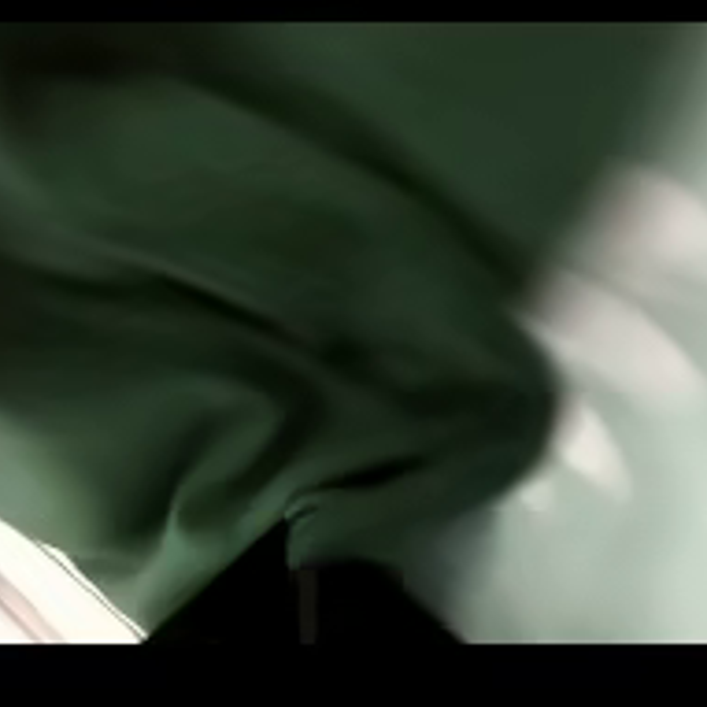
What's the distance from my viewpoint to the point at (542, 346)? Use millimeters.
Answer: approx. 153 millimeters
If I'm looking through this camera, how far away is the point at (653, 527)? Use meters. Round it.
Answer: approx. 0.16 meters
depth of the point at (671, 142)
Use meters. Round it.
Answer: approx. 0.12 meters
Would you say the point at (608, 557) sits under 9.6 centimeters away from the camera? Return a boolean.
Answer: false
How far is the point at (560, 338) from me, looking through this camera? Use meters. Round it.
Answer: approx. 0.15 meters
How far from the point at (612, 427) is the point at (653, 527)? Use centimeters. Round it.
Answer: approx. 2 centimeters
